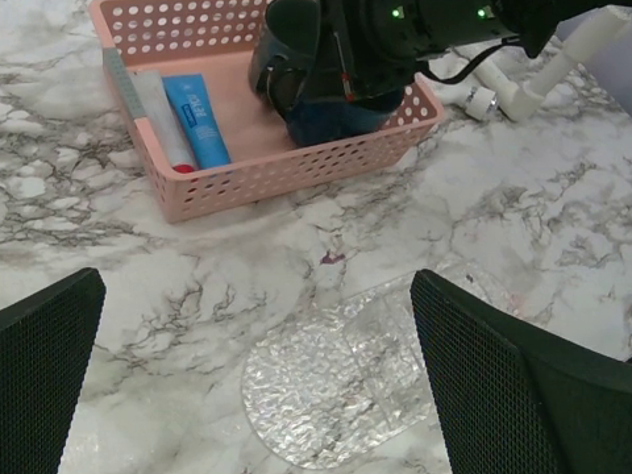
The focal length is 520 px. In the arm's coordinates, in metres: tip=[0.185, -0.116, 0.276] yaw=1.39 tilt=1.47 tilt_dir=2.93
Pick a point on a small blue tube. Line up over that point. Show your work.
Small blue tube: pixel (186, 90)
Spot straight below the gripper: (168, 447)
Offset right in the image ≈ -0.022 m (measured parallel to the ground, though from here the point appears right of the landing spot)
Offset up in the image ≈ 0.331 m
Image right, in the arm's axes = (cos(yaw), sin(yaw)) = (cos(1.39), sin(1.39)) = (0.180, 0.984)
Image up, in the arm's axes = (-sin(yaw), cos(yaw)) = (-0.984, 0.180)
Move = offset right × image right + offset up × image up = -0.022 × (0.180, 0.984) + 0.331 × (-0.984, 0.180) = (-0.330, 0.038) m
Target = tip + move = (0.185, -0.116) + (-0.330, 0.038) = (-0.145, -0.078) m
Length of the move = √((-0.330)² + 0.038²) = 0.332 m
Lined up before the move (within 0.02 m)? 0.332 ≥ 0.02, so no
